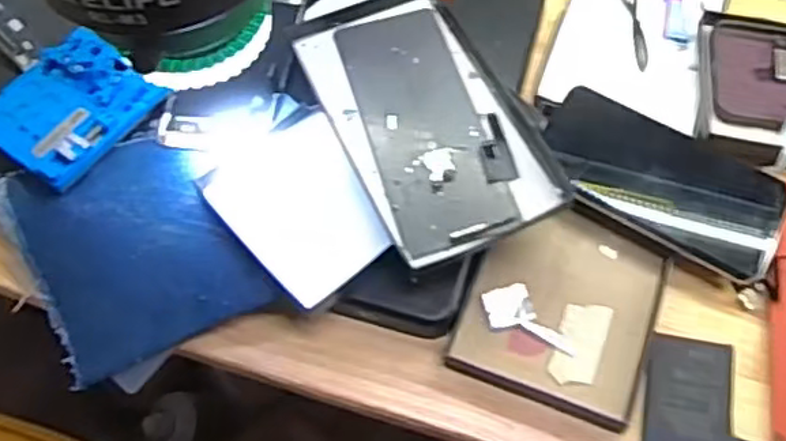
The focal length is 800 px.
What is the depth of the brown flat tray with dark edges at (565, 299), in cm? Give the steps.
Opposite edges: (475, 275), (648, 343)
Real span: about 10.4 cm
Span in the image = sqrt((648 - 475)^2 + (343 - 275)^2) = 186 px
Depth = focal length * real span / span in the image = 800 * 10.4 / 186 = 44.7 cm
